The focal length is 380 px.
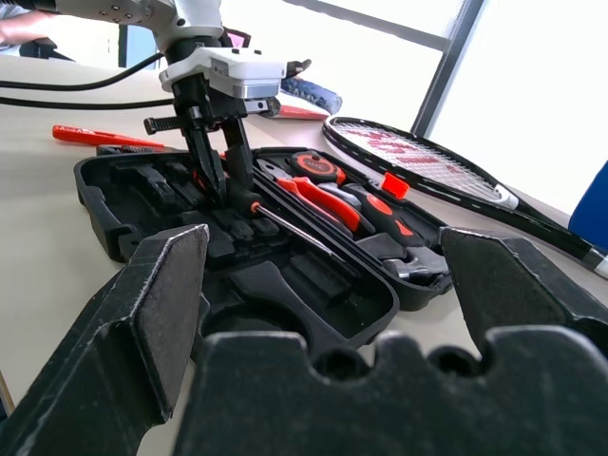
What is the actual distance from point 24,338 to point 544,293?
0.210 meters

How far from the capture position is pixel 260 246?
0.277m

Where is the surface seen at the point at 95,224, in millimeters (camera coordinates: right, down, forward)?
(-131, -1, 240)

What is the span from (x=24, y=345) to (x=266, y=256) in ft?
0.490

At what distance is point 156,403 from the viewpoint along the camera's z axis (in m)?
0.066

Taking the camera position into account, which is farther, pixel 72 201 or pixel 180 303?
pixel 72 201

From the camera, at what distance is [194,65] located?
0.270m

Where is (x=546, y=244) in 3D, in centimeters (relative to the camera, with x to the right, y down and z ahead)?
(29.4, 2.2, 44.3)

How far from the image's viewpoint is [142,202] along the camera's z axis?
0.942ft

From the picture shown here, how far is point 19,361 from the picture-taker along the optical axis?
6.53 inches

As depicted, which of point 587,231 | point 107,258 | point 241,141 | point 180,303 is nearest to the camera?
point 180,303

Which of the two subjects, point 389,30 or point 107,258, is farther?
point 389,30

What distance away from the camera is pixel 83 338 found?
0.056 metres

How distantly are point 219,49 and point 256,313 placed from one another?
0.182m

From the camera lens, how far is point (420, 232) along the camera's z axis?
1.151 feet

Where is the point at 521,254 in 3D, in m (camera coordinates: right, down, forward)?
(0.043, 0.005, 0.072)

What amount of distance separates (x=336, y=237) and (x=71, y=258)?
179 millimetres

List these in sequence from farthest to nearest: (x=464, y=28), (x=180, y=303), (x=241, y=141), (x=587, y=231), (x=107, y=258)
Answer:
(x=464, y=28) → (x=587, y=231) → (x=241, y=141) → (x=107, y=258) → (x=180, y=303)

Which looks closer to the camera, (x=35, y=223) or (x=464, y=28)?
(x=35, y=223)

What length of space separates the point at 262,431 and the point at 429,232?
0.339 metres

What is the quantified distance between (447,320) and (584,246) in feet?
0.875

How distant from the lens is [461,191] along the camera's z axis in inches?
18.55

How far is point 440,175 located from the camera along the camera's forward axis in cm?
52.6
